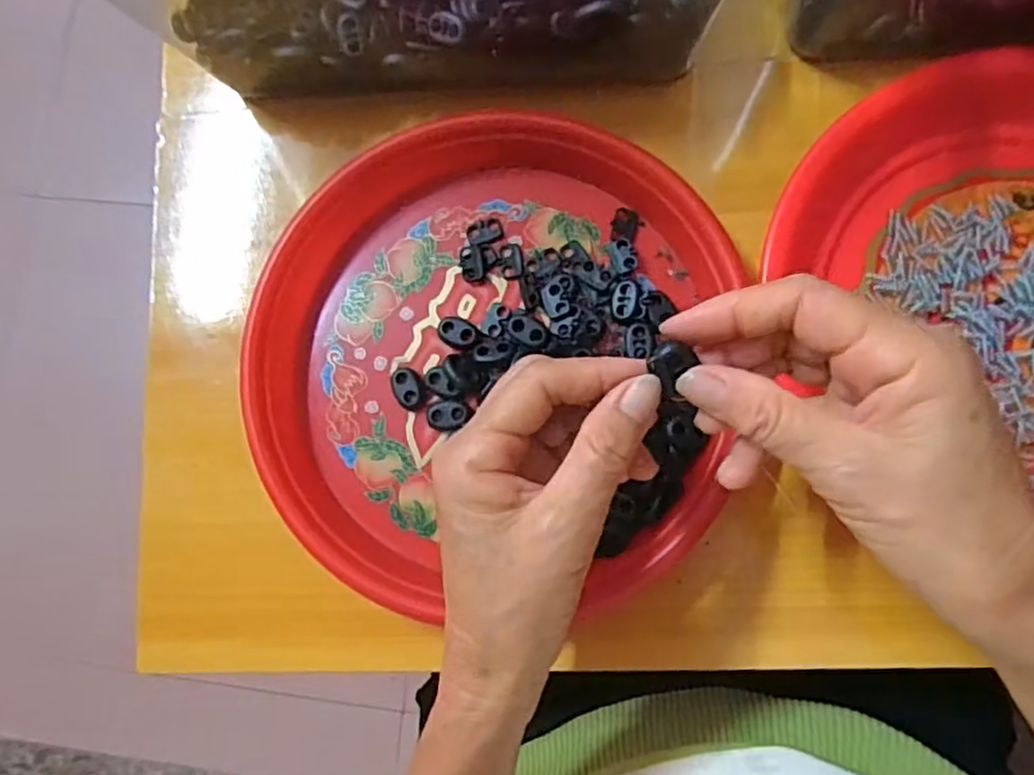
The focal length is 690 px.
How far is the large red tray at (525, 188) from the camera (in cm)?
33.7
